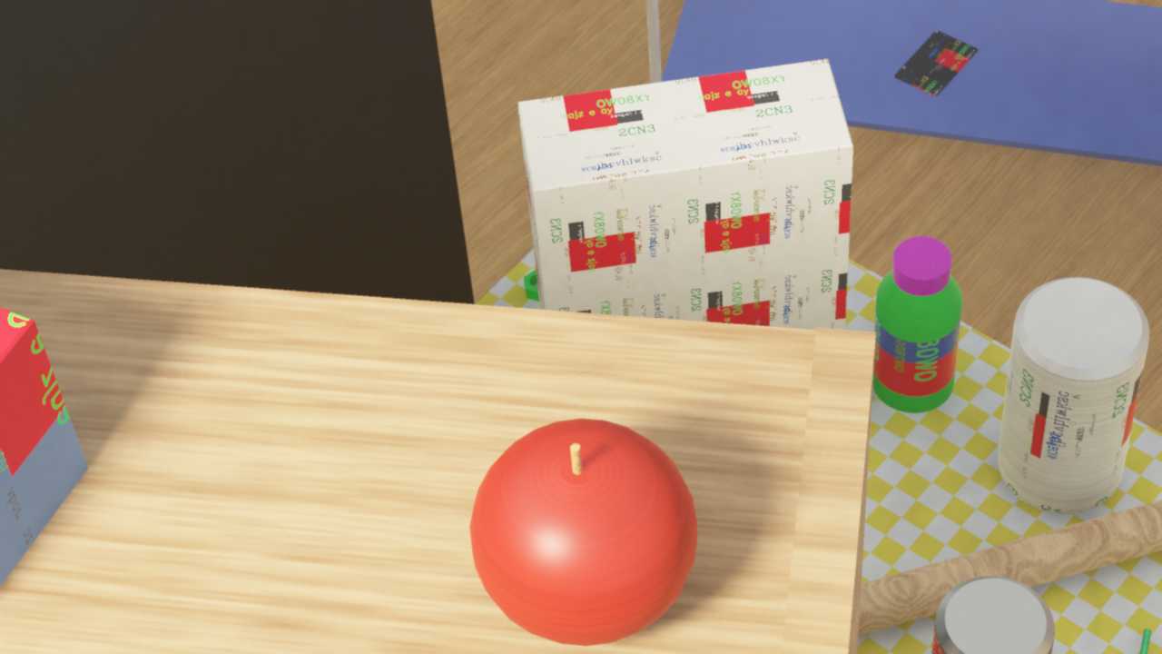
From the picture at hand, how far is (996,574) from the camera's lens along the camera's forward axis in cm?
123.9

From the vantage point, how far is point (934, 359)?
1300 millimetres

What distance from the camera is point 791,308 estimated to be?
4.147 ft

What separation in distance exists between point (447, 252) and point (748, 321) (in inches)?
19.23

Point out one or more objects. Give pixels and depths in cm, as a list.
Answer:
- box (694, 199): 118.9 cm
- can (1071, 393): 120.4 cm

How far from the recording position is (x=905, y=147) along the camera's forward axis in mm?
2560

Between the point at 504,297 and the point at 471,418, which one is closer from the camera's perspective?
the point at 471,418

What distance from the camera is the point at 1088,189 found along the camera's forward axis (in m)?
2.509

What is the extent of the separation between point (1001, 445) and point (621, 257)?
9.24 inches

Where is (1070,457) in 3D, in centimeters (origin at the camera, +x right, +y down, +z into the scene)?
(24.9, 6.6, 124.4)

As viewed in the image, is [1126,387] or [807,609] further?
[1126,387]

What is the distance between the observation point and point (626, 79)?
2.647 meters

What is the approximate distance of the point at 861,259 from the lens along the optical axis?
246.8 centimetres

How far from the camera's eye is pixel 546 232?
119.3cm

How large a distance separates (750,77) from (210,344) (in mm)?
524

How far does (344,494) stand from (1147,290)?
1.834 metres

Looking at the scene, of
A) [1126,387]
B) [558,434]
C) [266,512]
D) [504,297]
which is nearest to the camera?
[558,434]

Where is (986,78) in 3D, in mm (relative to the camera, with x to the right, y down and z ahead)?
(432, -265, 2605)
